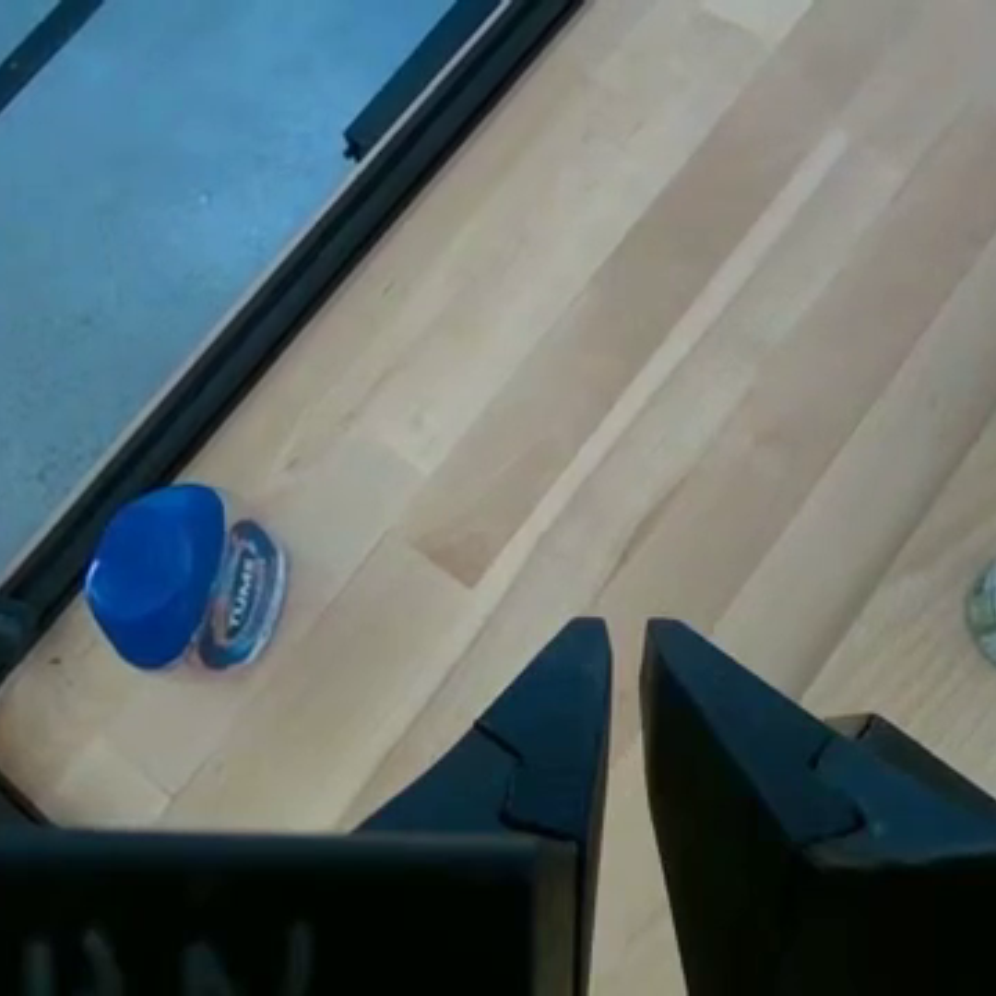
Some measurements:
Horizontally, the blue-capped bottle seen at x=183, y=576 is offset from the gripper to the left.
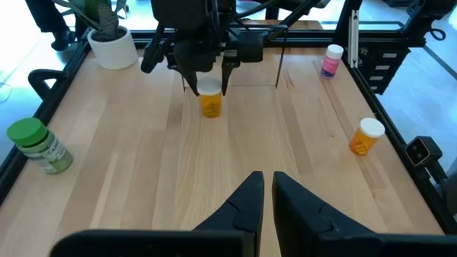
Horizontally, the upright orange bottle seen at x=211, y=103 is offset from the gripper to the left.
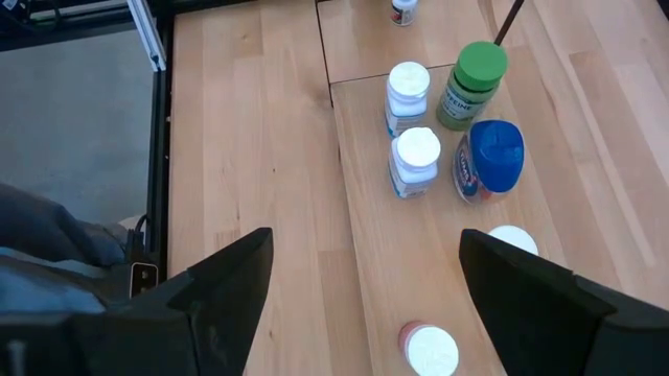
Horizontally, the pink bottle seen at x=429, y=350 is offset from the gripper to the right.
